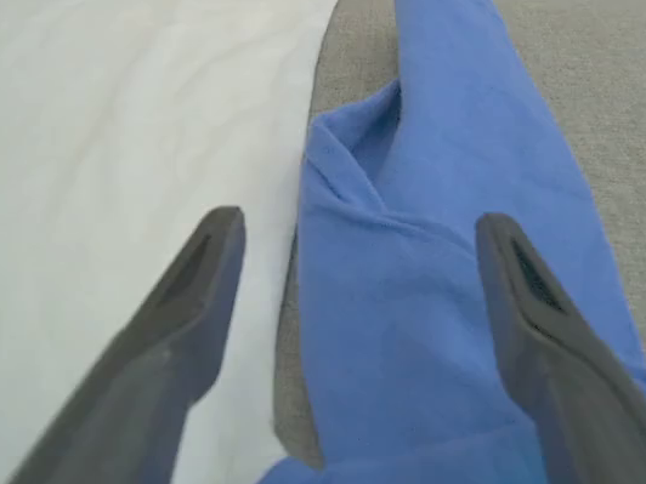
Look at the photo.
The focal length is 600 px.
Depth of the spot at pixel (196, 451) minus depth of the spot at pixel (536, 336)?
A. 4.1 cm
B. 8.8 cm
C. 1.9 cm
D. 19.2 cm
A
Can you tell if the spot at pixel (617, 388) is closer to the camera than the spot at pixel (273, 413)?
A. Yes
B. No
A
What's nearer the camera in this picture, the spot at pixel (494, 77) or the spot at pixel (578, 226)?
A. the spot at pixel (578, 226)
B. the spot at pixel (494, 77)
A
